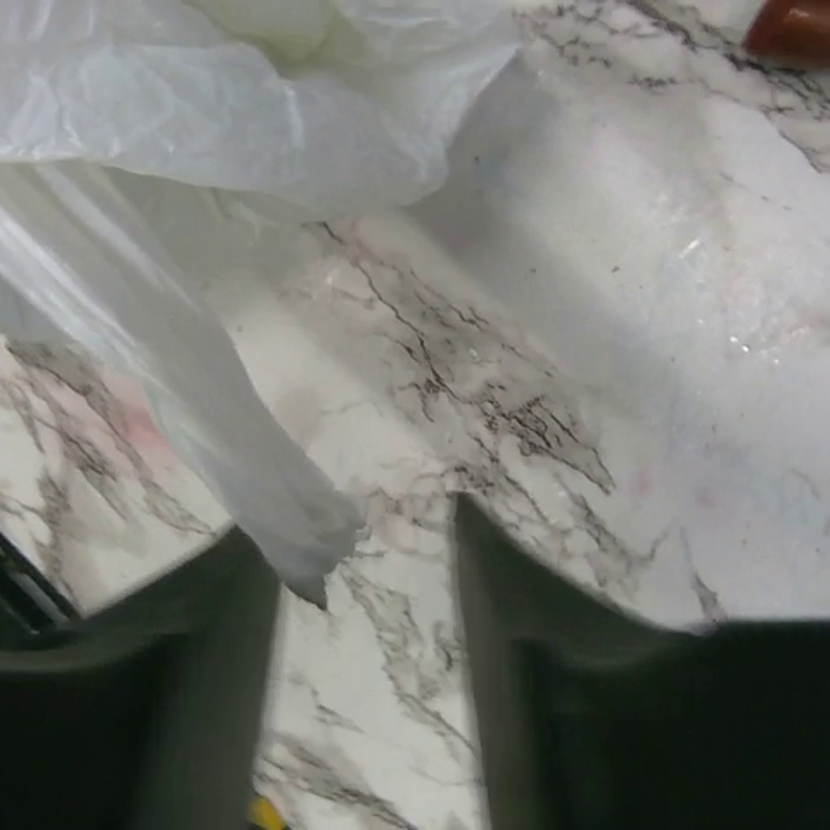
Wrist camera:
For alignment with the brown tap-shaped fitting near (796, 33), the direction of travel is right.
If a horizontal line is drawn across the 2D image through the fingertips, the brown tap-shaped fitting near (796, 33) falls above it.
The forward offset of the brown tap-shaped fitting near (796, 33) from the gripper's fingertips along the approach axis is 93mm.
